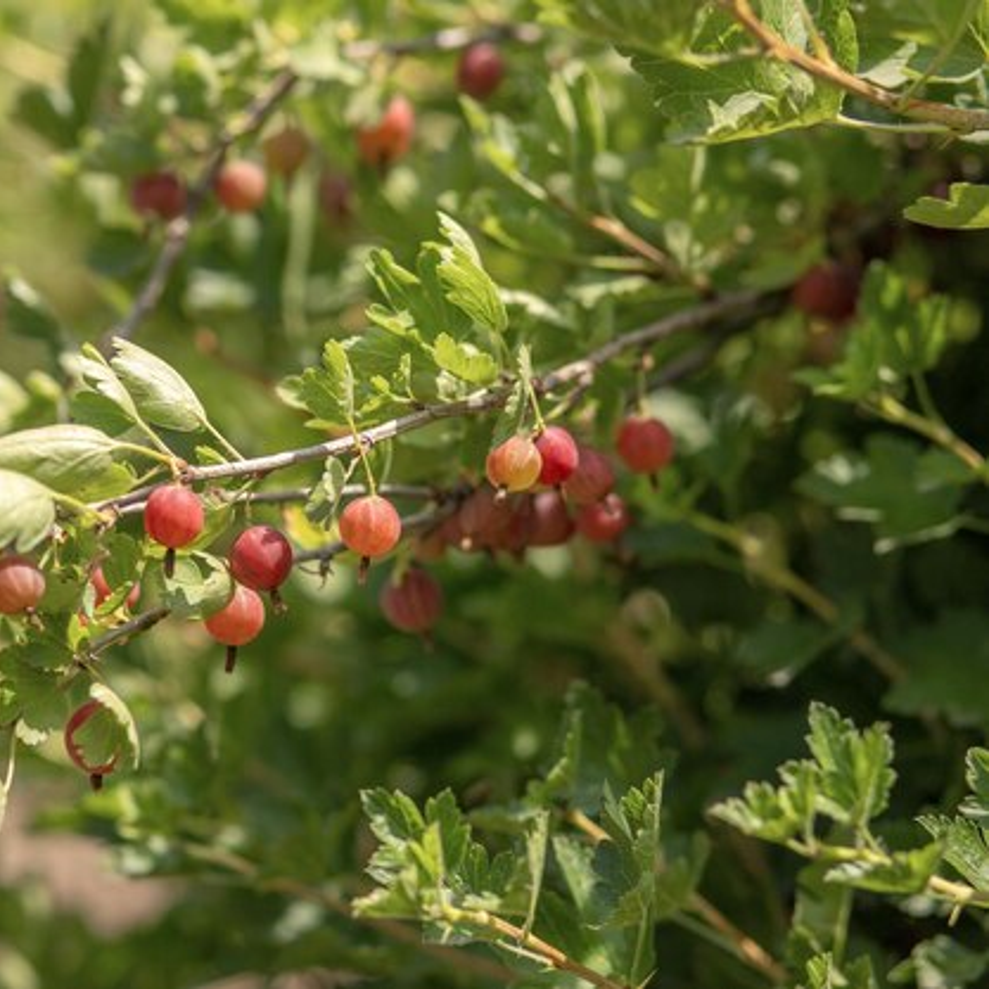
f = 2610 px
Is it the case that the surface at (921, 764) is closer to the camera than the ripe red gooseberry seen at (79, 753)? no
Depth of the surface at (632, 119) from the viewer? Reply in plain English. The depth of the surface at (632, 119) is 78.1 centimetres.
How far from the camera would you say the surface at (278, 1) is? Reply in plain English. Seen from the camera, the surface at (278, 1) lies at a depth of 74.0 centimetres.
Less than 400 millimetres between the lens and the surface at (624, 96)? no
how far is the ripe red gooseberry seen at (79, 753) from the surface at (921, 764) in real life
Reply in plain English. The estimated distance from the ripe red gooseberry seen at (79, 753) to the surface at (921, 764) is 28.9 centimetres.
